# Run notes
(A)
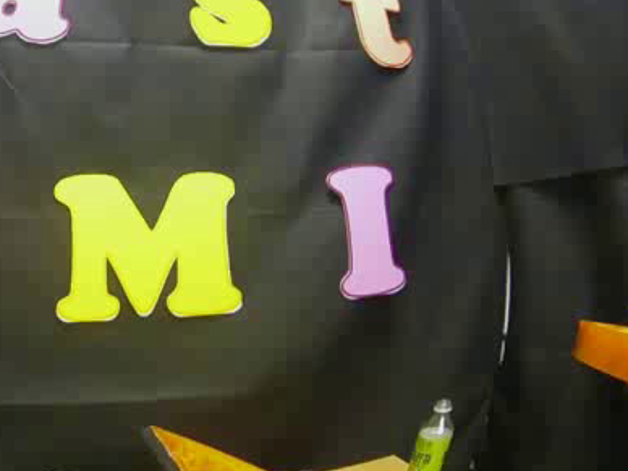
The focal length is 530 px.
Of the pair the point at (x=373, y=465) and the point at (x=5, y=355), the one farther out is the point at (x=373, y=465).
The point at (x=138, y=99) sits 899 mm from the camera.
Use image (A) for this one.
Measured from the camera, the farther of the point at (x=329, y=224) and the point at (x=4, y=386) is the point at (x=329, y=224).
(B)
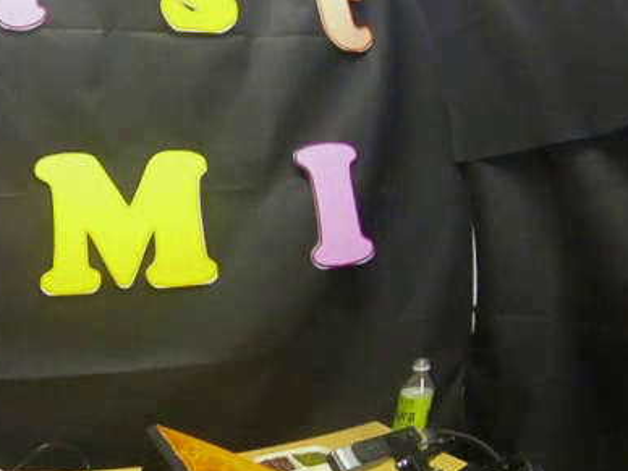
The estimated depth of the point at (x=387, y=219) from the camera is 1206 mm.
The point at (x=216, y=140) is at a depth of 1026 mm.
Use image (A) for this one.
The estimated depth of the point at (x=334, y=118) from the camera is 1101 mm.
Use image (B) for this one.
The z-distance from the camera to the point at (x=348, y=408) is 1087 mm.
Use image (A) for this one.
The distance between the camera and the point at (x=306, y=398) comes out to 984 mm.
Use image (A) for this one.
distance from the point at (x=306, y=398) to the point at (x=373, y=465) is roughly 215 mm
